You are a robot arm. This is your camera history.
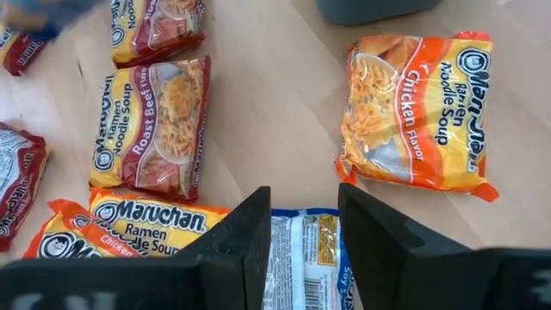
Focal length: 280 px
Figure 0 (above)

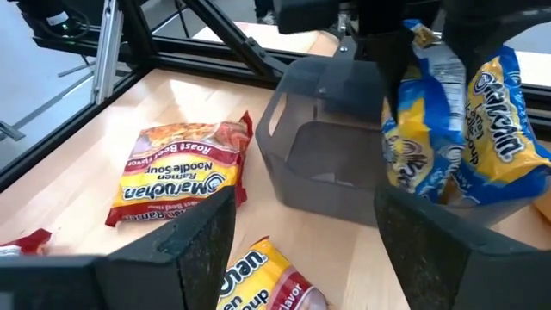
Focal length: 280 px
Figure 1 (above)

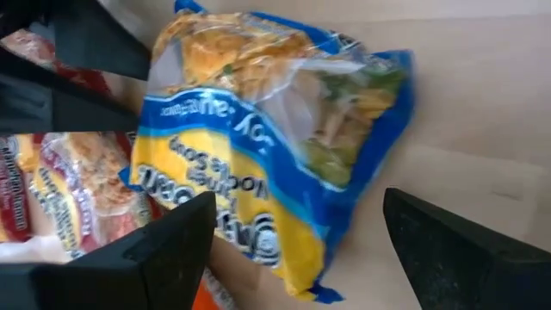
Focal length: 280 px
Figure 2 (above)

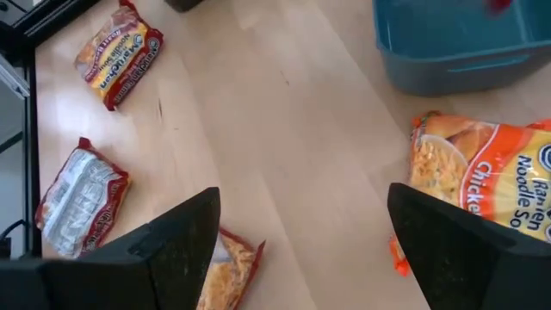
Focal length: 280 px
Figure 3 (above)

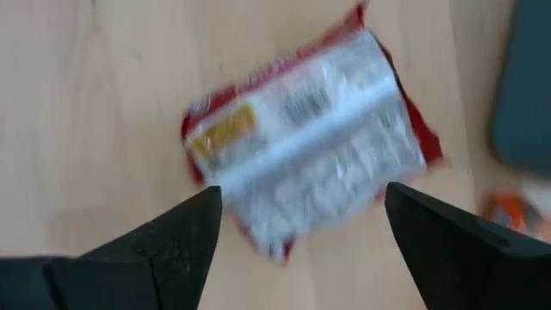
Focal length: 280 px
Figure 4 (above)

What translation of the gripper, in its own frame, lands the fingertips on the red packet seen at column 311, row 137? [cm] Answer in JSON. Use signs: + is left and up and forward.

{"left_cm": -0.8, "up_cm": 1.3, "forward_cm": 4.4}

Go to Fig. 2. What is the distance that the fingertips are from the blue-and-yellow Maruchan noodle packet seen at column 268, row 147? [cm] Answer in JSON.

{"estimate_cm": 2.5}

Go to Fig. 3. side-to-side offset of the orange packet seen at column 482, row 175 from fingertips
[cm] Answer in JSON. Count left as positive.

{"left_cm": -13.8}

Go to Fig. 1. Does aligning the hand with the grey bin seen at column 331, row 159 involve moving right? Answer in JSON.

{"estimate": true}

